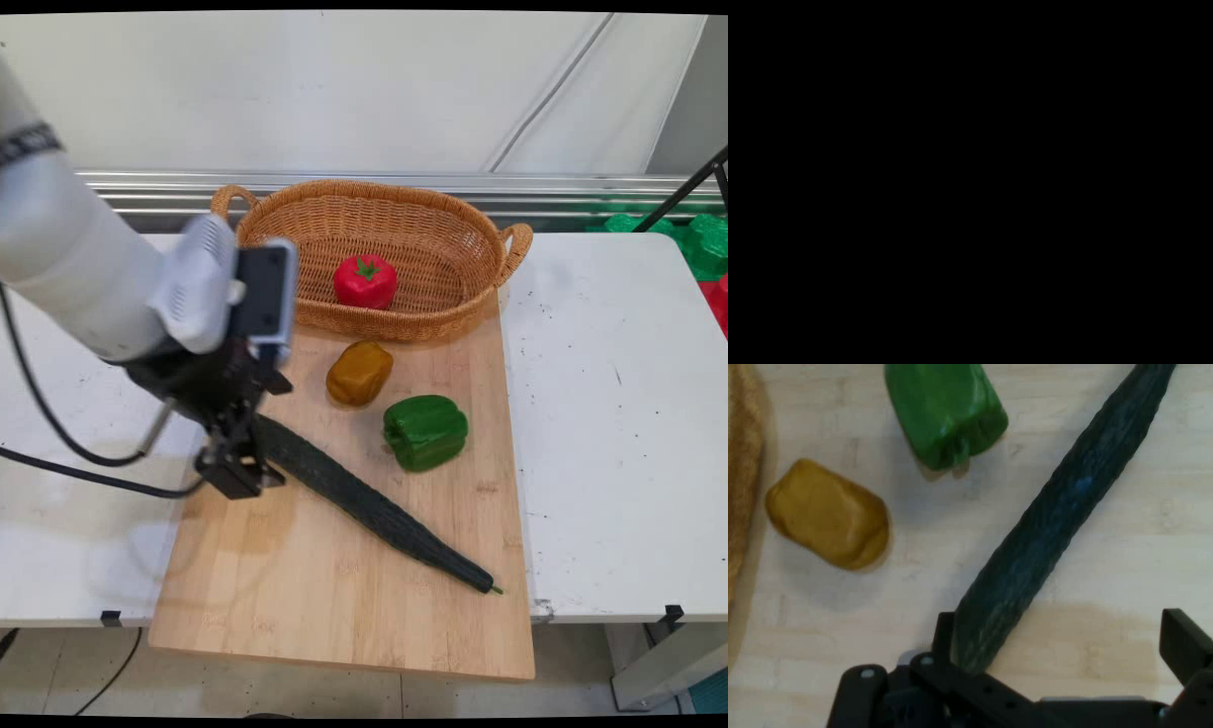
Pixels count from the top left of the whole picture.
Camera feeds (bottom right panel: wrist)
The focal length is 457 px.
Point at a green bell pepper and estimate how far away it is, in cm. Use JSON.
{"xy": [943, 409], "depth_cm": 28.1}
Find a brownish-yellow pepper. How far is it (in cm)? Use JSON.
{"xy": [829, 513], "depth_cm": 30.7}
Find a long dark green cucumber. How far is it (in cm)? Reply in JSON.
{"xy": [1070, 508], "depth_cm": 28.8}
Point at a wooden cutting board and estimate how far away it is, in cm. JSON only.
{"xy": [1151, 560], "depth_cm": 31.4}
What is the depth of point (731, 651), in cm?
37.3
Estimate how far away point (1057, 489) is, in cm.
29.0
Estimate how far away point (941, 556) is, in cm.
34.2
